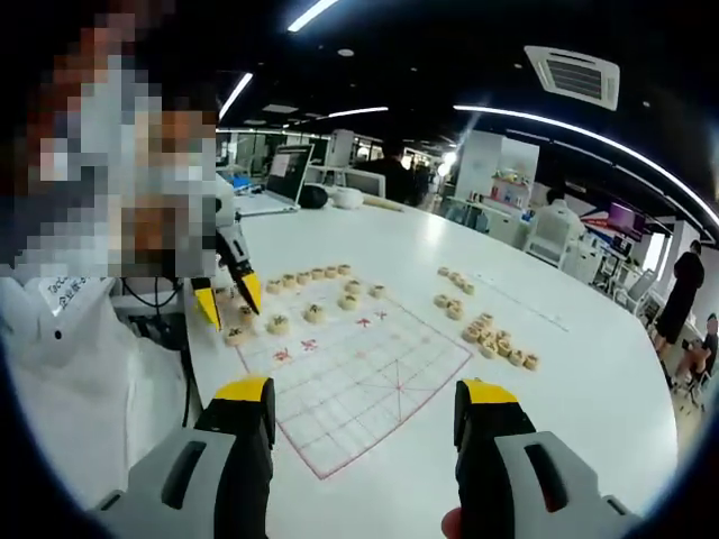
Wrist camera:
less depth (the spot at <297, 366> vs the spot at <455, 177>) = The spot at <297, 366>.
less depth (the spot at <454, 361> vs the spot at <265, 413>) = The spot at <265, 413>.
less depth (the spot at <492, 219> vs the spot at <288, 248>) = The spot at <288, 248>.
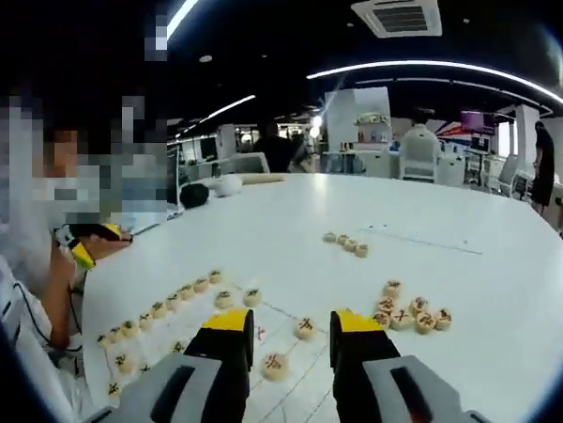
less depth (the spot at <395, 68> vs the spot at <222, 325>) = The spot at <222, 325>.
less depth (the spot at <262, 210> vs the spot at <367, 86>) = The spot at <262, 210>.
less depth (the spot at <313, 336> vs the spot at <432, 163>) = The spot at <313, 336>.
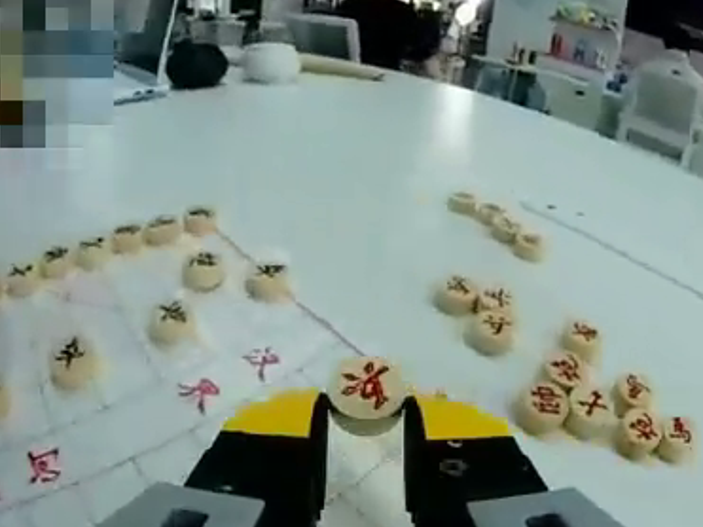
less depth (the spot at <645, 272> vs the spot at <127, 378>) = The spot at <127, 378>.
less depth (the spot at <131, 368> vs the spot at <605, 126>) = The spot at <131, 368>.
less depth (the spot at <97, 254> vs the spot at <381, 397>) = The spot at <381, 397>.
